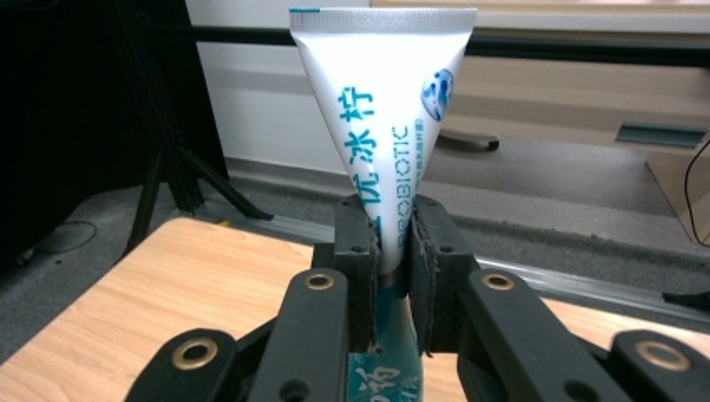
closest to cam between the spot at <344, 136> and the spot at <128, 56>?
=> the spot at <344, 136>
closest to cam between the spot at <513, 211> and the spot at <161, 268>?
=> the spot at <161, 268>
closest to cam between the spot at <265, 24> and the spot at <79, 314>?
=> the spot at <79, 314>
Is the spot at <138, 82> at less than 200 centimeters from the camera?
=> yes
